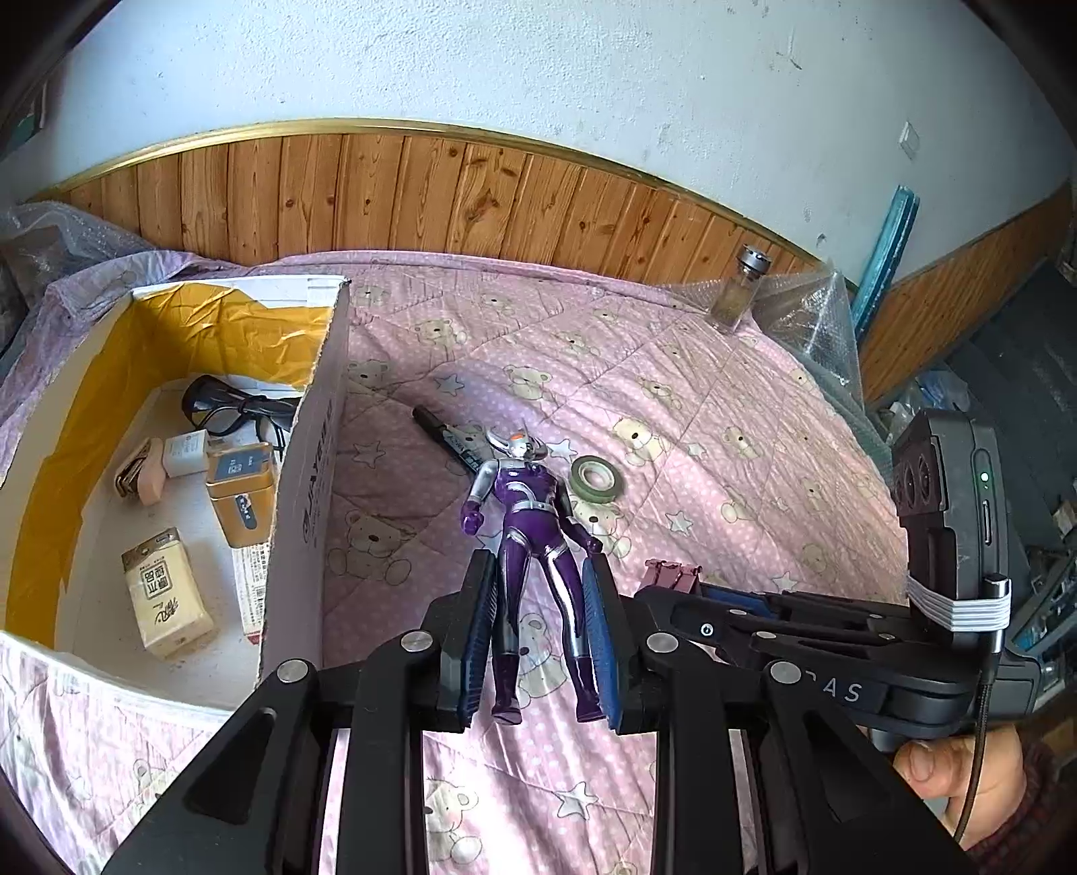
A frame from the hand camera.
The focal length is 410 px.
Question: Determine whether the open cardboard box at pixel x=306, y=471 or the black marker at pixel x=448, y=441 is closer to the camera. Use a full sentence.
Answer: Comparing the open cardboard box at pixel x=306, y=471 with the black marker at pixel x=448, y=441, the nearer to the camera is the open cardboard box.

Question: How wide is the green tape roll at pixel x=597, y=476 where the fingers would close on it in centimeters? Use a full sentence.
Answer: In reality, the green tape roll at pixel x=597, y=476 is 5.2 cm wide.

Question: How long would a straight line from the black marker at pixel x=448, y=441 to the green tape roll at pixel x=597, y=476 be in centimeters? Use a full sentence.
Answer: In the real scene, the black marker at pixel x=448, y=441 and the green tape roll at pixel x=597, y=476 are separated by 13.7 cm, point to point.

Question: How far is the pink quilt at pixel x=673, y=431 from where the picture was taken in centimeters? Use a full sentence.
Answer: The camera depth at the pink quilt at pixel x=673, y=431 is 45.7 cm.

